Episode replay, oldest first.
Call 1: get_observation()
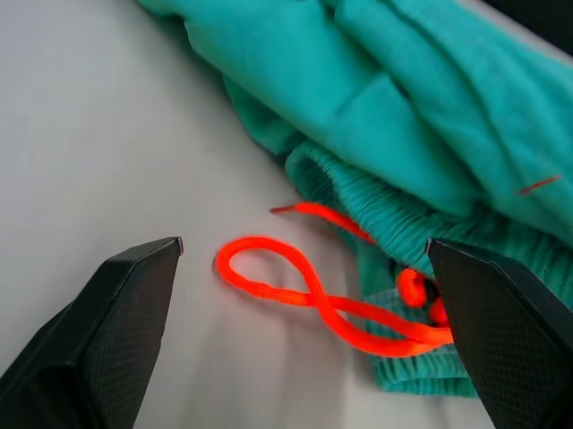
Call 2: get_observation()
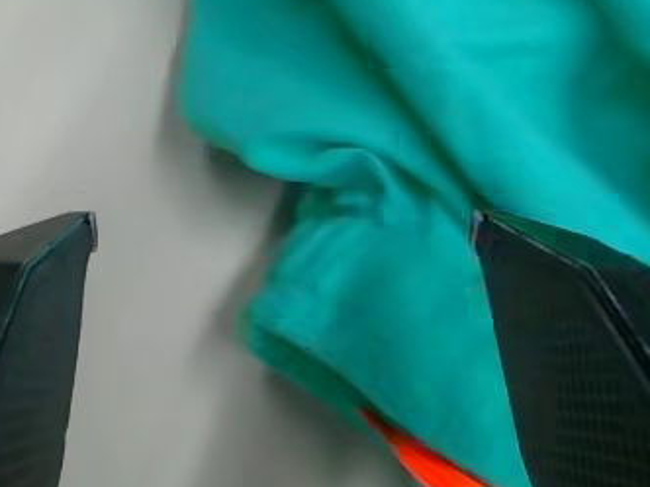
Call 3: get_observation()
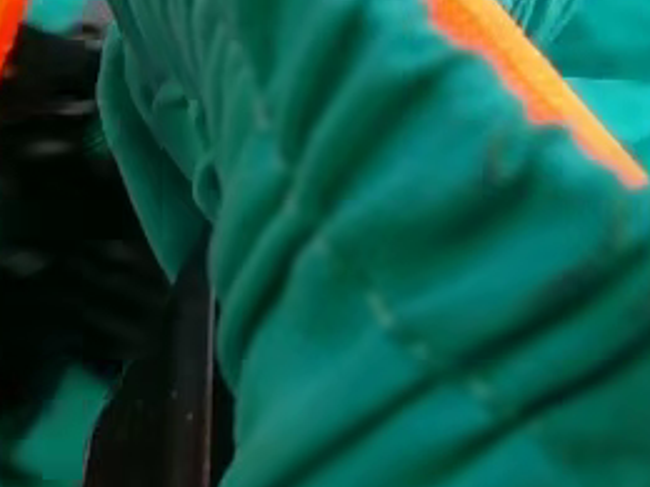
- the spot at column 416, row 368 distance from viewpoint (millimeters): 57
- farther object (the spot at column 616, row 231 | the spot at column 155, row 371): spot at column 155, row 371
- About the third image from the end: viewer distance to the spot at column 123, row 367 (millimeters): 66
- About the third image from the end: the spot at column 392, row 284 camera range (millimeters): 130
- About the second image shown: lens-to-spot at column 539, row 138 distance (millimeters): 158
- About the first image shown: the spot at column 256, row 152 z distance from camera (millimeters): 159
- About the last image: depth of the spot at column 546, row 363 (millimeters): 54
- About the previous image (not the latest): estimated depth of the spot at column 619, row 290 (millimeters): 76
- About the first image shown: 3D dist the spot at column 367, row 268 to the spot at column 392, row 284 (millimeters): 12
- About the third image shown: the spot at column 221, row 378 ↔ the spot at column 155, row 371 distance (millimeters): 7
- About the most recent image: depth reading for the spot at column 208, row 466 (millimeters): 65
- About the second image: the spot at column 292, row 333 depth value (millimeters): 144
